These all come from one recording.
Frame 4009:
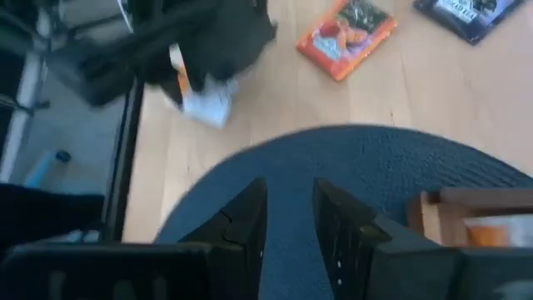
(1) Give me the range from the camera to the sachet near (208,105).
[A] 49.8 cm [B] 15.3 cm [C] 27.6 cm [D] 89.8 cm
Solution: C
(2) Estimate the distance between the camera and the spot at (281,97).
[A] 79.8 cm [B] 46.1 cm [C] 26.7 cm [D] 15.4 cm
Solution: C
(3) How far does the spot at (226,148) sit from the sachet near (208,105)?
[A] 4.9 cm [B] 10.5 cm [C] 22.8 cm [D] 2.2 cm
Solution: A
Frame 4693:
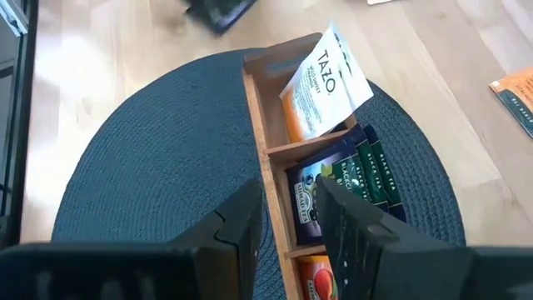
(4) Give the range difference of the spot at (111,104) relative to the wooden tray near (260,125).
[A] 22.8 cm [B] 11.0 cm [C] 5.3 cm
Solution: B
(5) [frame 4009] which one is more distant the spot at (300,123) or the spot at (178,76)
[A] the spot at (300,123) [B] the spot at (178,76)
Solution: A
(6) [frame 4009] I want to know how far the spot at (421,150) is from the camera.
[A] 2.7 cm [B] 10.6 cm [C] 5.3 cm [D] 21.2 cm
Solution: D
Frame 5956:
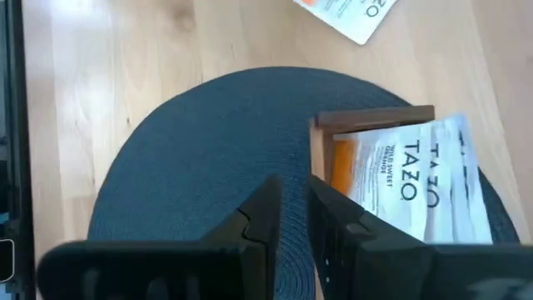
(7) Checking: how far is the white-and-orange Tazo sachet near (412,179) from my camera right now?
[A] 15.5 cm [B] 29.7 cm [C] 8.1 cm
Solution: A
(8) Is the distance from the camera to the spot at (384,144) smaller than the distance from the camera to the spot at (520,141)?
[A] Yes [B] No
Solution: A
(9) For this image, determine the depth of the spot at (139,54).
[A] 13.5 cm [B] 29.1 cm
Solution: B
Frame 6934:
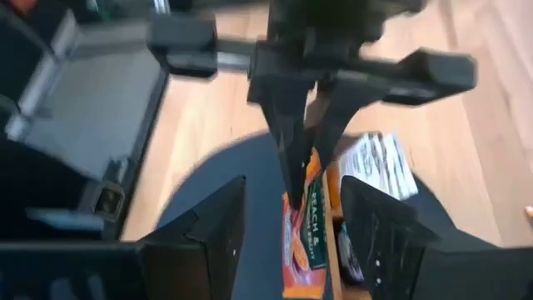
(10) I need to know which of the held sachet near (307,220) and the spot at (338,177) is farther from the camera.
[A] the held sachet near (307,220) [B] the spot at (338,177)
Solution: B
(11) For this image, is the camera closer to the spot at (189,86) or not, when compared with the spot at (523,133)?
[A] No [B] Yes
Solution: A
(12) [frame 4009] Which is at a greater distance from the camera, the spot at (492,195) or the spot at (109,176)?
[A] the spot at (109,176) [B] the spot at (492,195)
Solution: A
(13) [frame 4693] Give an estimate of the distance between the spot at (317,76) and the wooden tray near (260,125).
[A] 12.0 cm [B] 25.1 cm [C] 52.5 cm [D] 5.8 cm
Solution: D
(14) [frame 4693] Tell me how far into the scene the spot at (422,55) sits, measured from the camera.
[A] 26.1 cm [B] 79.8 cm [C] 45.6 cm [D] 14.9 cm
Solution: A
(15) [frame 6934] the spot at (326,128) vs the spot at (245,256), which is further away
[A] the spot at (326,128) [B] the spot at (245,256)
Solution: B
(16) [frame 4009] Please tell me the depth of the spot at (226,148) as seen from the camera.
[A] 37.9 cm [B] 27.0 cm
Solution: B
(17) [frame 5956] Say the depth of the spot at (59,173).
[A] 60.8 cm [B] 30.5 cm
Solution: B
